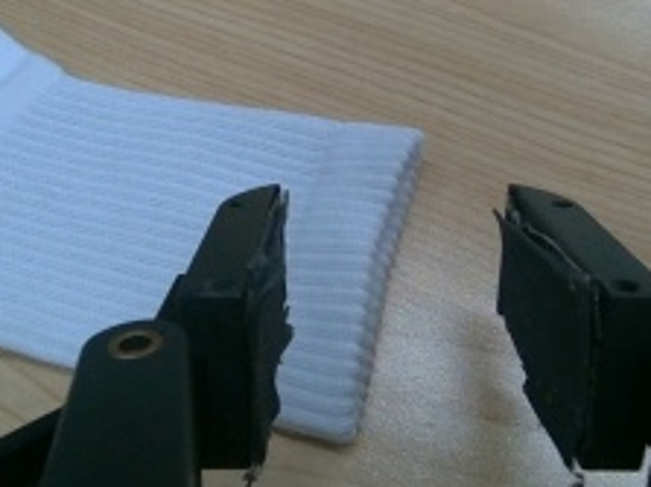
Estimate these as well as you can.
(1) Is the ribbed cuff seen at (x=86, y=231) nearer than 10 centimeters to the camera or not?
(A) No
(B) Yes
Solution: A
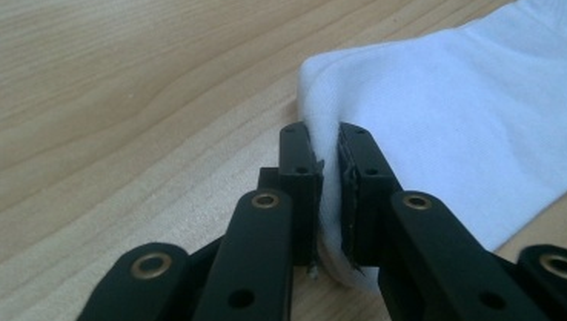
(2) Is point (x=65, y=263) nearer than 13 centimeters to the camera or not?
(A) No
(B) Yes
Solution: B
